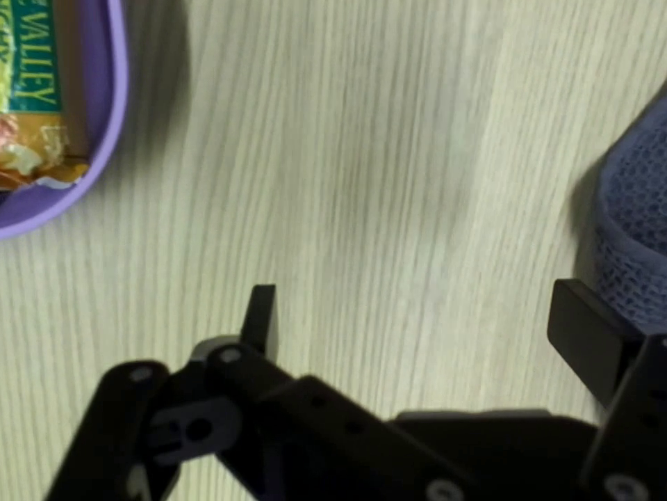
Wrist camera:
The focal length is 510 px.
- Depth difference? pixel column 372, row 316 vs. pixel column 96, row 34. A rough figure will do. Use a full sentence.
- Compared with pixel column 96, row 34, pixel column 372, row 316 is farther from the lens by 5 cm.
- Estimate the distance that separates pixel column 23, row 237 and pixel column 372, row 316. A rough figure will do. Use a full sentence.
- Measured point to point, pixel column 23, row 237 and pixel column 372, row 316 are 15 cm apart.
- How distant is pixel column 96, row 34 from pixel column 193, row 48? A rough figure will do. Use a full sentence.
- Going straight from pixel column 193, row 48 to pixel column 96, row 34 covers 3 cm.
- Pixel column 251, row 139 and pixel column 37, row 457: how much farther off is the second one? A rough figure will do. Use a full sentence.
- Subtracting the depth of pixel column 251, row 139 from that of pixel column 37, row 457 gives 4 cm.
